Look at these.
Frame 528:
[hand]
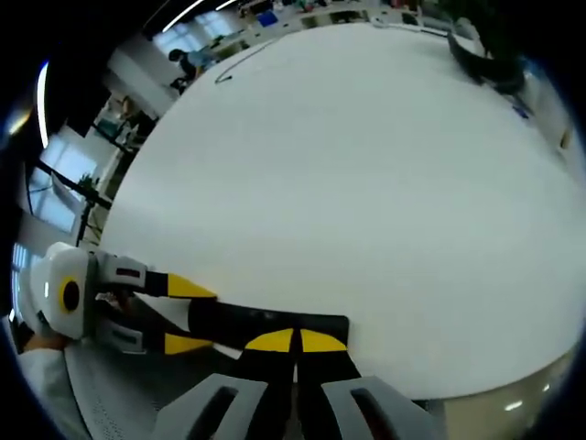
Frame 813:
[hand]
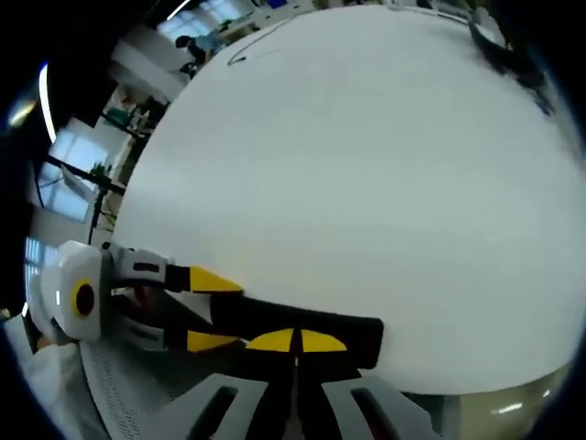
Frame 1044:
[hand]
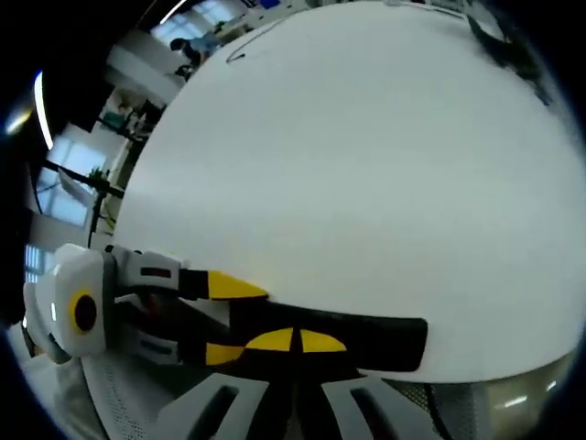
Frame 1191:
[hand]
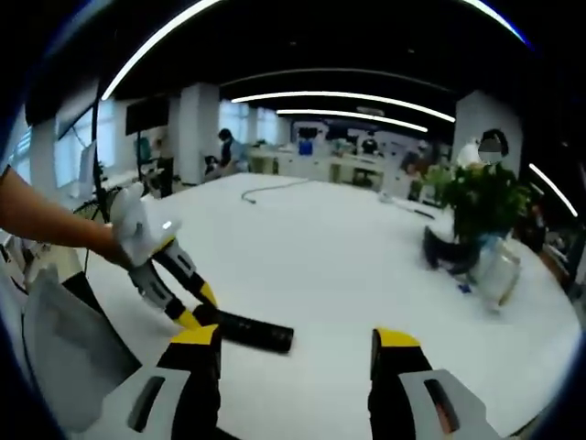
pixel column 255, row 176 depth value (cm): 118.3
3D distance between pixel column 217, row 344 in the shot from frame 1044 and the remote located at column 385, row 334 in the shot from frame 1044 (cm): 9.5
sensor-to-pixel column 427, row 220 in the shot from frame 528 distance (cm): 13.0
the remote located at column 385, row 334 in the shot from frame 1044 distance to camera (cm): 8.2
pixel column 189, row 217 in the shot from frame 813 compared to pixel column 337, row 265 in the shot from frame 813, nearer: pixel column 337, row 265 in the shot from frame 813
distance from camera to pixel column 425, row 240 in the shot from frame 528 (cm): 12.5
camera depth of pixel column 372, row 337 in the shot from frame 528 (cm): 11.8
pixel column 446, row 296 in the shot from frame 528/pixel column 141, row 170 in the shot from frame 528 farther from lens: pixel column 141, row 170 in the shot from frame 528
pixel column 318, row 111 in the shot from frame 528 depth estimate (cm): 22.1
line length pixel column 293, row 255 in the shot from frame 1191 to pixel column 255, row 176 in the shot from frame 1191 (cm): 90.4
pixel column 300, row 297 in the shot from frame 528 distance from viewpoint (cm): 14.1
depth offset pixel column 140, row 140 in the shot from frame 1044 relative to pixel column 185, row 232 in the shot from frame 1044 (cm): 107.1
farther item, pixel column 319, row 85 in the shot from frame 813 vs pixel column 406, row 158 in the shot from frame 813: pixel column 319, row 85 in the shot from frame 813
